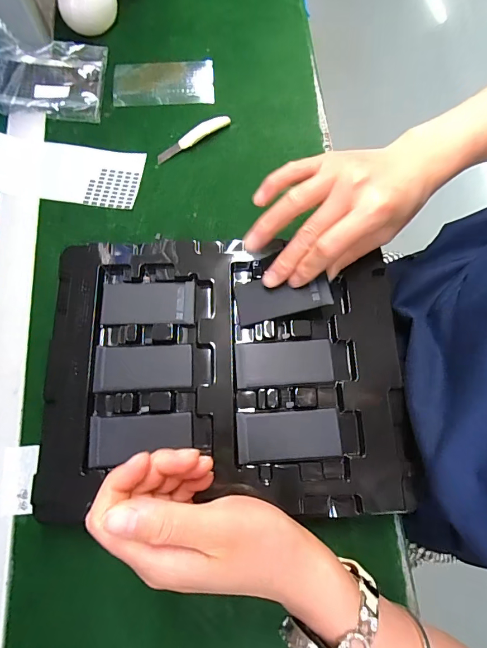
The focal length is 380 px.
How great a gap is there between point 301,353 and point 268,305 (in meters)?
0.047

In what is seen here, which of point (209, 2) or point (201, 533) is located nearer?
point (201, 533)

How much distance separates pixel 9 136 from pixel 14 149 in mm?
16

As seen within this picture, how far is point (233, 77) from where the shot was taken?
437mm

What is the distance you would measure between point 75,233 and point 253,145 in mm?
207

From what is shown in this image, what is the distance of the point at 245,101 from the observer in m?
0.424

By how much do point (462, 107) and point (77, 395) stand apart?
40.3cm

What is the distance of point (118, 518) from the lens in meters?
0.188

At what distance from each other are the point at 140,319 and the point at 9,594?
8.77 inches

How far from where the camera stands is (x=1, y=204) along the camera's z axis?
379 mm

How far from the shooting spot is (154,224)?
1.235ft

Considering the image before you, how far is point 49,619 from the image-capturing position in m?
0.279

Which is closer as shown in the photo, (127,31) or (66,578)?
(66,578)

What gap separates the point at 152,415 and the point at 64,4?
1.442 feet

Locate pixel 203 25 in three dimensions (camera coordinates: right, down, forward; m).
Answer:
(-0.048, -0.361, 0.465)

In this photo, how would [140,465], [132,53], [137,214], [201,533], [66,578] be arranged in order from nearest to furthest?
[201,533], [140,465], [66,578], [137,214], [132,53]

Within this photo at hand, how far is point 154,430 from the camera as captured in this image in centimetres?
29.0

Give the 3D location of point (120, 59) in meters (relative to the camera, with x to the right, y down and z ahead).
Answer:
(-0.138, -0.296, 0.430)

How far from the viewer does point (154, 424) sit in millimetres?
292

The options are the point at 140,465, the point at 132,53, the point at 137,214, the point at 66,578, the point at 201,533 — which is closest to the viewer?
the point at 201,533

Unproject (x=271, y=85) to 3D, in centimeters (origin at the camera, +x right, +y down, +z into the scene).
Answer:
(3.2, -27.1, 43.5)

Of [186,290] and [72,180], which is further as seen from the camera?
[72,180]

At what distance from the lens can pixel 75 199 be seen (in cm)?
38.2
